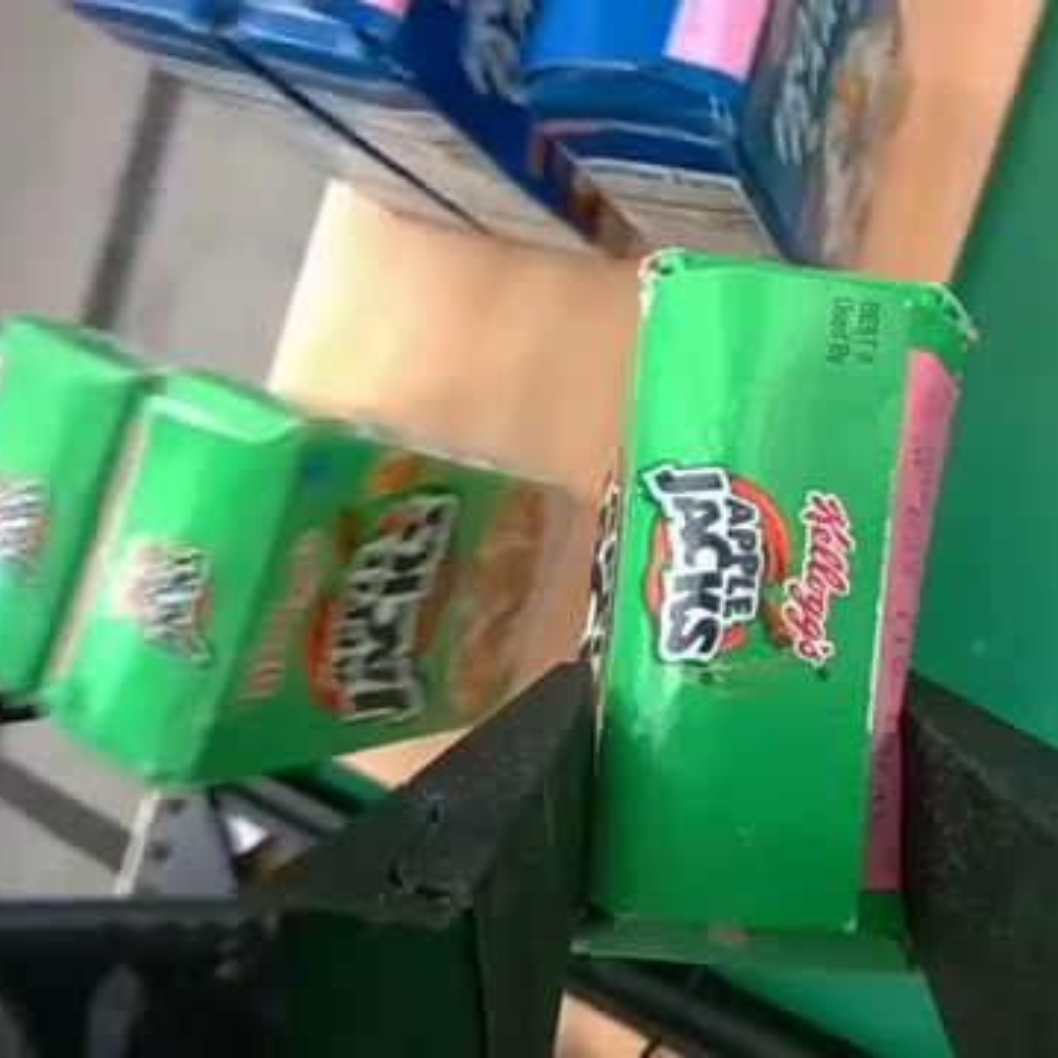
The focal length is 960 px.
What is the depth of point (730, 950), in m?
0.09
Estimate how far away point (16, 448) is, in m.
0.19
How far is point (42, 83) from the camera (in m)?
1.53
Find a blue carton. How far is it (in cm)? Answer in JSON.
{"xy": [718, 101], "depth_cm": 14.6}
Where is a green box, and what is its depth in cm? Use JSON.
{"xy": [54, 383], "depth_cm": 18.5}
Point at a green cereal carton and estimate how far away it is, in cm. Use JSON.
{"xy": [765, 518], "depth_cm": 8.9}
